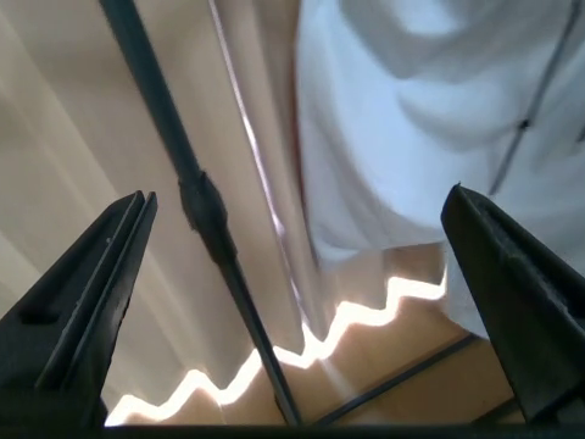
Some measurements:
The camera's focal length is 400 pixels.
What's the z-distance of pixel column 432, row 309 from the camera? -> Its depth is about 39.5 inches.
What's the camera's distance to pixel column 31, row 173? -> That's 16.9 inches.
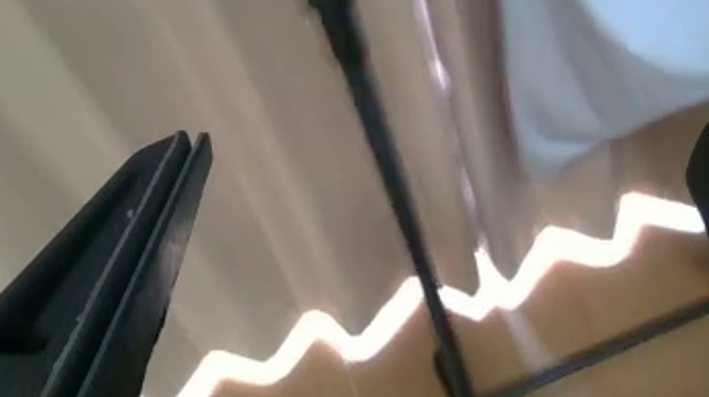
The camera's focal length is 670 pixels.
What's the z-distance of pixel column 402, row 72 from the camera? -> Its depth is about 26.8 inches.
What's the camera's distance to pixel column 269, row 377? -> That's 41.2 inches.
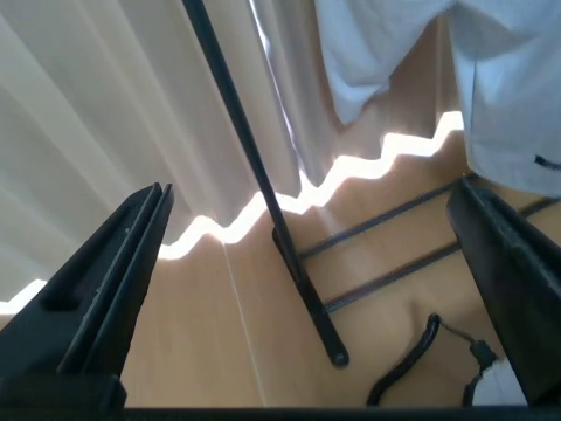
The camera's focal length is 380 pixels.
What's the z-distance of pixel column 198, row 70 from the camera? -> Its depth is about 26.5 inches.
What's the camera's distance to pixel column 201, row 147? -> That's 30.5 inches.
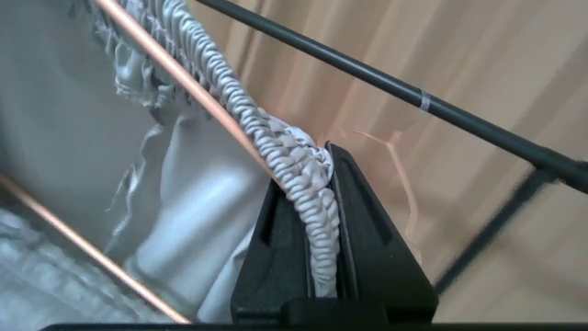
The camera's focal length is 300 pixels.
What's the z-distance of pixel column 499, row 63 from the camera? -> Its depth is about 18.0 inches.
What's the camera's distance to pixel column 527, row 26? -> That's 16.5 inches.
